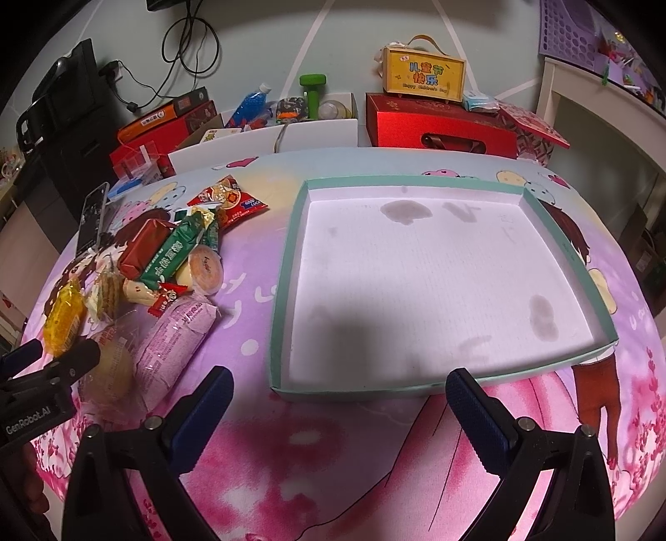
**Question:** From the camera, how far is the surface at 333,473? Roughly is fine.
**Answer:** Roughly 5in

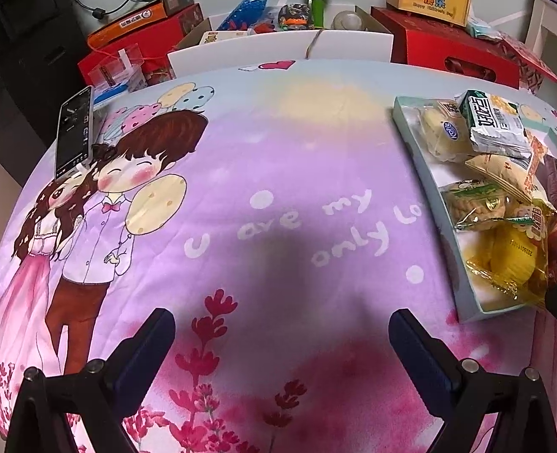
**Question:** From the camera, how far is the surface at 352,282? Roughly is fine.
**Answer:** Roughly 7in

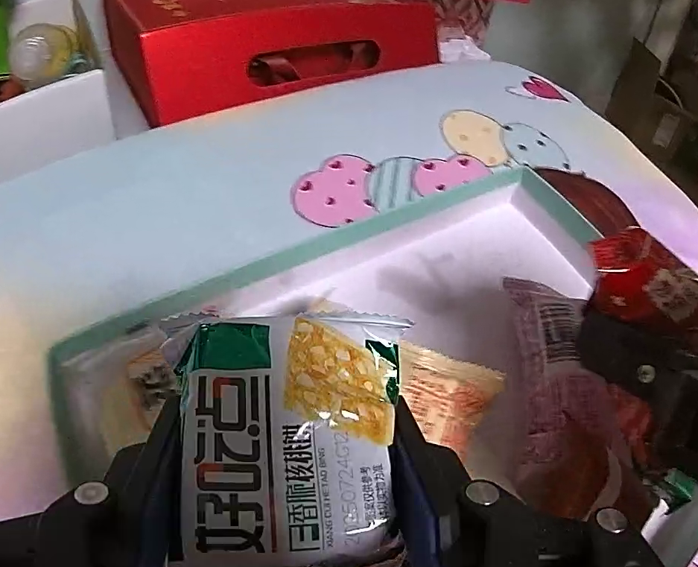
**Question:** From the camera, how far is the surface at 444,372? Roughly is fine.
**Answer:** Roughly 6in

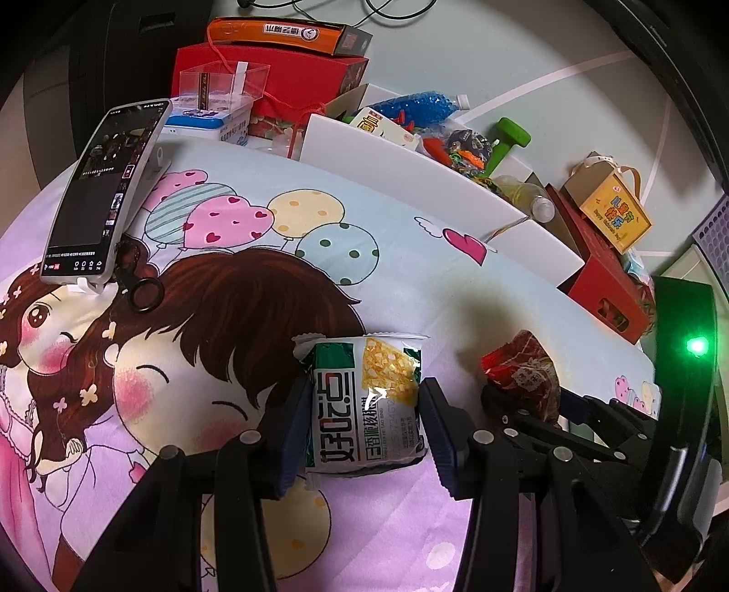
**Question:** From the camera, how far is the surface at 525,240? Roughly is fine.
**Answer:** Roughly 12in

